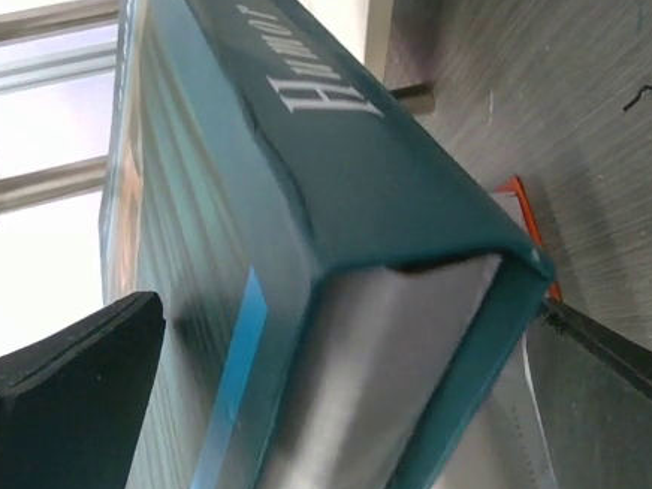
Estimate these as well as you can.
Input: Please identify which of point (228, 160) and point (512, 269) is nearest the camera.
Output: point (512, 269)
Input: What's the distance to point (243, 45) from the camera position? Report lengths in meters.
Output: 0.133
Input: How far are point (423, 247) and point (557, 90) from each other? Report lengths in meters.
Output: 0.265
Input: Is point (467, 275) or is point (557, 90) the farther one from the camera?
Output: point (557, 90)
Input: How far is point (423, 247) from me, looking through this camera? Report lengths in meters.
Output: 0.085
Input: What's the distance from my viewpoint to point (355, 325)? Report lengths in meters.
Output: 0.085
